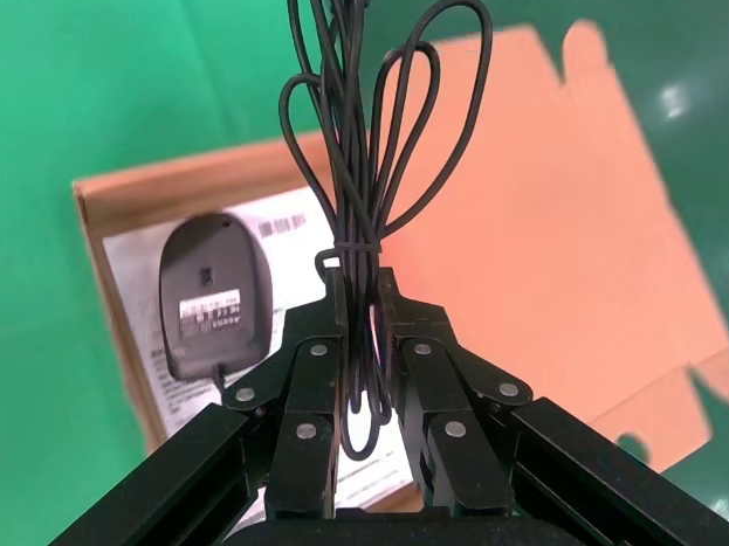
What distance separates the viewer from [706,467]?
387mm

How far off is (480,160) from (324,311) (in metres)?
0.248

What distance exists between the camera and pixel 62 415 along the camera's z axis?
0.260 m

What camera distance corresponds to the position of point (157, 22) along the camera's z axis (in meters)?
0.343

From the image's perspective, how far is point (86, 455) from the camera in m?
0.260

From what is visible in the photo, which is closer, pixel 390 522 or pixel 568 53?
pixel 390 522

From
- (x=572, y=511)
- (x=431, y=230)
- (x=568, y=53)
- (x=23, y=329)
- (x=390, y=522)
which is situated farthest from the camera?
(x=568, y=53)

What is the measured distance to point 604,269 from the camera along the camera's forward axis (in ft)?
1.212

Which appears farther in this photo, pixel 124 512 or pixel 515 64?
pixel 515 64

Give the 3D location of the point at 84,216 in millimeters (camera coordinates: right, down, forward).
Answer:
(-151, -30, 265)

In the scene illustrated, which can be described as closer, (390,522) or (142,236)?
(390,522)

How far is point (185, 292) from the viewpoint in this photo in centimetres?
26.9

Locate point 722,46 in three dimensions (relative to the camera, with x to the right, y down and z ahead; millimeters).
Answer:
(310, -197, 466)

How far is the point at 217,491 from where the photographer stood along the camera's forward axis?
0.282 ft

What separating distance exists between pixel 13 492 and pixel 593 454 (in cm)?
27.7

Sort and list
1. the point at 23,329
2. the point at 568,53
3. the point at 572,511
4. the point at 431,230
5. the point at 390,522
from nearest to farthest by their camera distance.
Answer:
the point at 390,522
the point at 572,511
the point at 23,329
the point at 431,230
the point at 568,53

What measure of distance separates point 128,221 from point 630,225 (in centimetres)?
34.7

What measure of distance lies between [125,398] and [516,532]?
263 millimetres

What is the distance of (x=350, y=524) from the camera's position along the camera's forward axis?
0.219ft

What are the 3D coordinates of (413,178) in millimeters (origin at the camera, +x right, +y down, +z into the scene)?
(30, -60, 326)

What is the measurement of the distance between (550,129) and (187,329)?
28.6 cm

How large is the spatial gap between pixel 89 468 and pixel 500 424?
9.74 inches

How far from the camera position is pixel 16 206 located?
0.905 feet
